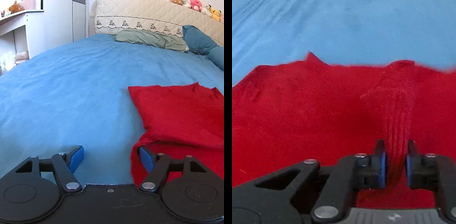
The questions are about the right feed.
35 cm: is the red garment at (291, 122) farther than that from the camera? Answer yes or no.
No
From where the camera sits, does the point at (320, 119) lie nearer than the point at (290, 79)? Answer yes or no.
Yes
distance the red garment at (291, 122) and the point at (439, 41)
About 23.1 cm
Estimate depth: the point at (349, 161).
About 9.4 cm
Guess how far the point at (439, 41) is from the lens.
About 29.6 cm
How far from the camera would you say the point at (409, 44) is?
About 31.0 cm
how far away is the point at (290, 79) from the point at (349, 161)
About 17.7 cm
